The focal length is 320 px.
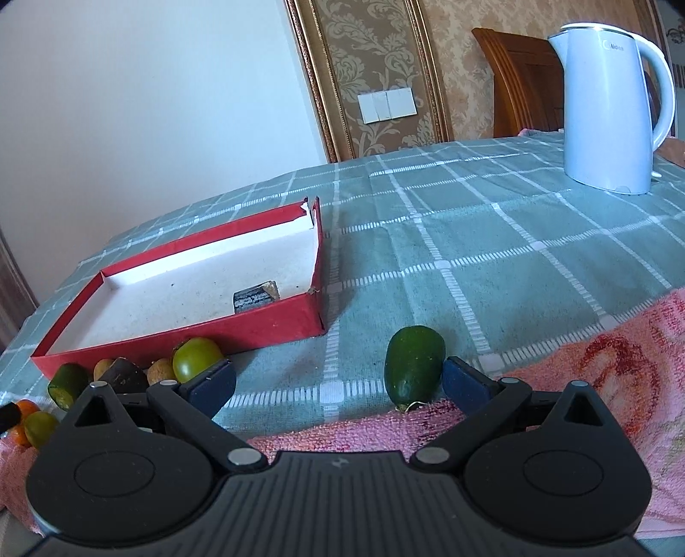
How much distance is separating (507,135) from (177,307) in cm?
109.6

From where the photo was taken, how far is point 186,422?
67mm

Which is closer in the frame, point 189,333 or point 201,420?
point 201,420

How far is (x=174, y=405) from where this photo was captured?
7.4cm

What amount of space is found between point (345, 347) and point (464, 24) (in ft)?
3.884

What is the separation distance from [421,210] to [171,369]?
292mm

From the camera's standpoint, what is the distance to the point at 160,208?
2.809ft

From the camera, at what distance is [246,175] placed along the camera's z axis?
889 mm

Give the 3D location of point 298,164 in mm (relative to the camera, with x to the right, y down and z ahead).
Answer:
(-125, -367, 918)

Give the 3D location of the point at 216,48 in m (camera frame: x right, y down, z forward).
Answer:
(-0.354, -0.682, 0.684)

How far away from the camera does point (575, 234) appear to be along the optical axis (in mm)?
233

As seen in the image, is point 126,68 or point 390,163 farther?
point 126,68

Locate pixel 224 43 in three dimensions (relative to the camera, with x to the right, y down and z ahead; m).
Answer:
(-0.332, -0.699, 0.682)

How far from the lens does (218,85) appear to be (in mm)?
743

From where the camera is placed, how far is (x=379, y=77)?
769 millimetres

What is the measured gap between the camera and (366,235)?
1.045ft

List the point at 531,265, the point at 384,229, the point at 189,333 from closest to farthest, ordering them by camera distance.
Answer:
the point at 189,333, the point at 531,265, the point at 384,229

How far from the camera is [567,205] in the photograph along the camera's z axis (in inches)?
11.12

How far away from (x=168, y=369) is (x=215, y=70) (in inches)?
35.20

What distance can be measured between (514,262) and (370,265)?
120 millimetres

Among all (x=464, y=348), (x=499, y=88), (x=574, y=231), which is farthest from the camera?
(x=499, y=88)

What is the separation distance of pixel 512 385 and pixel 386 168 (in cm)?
49.9
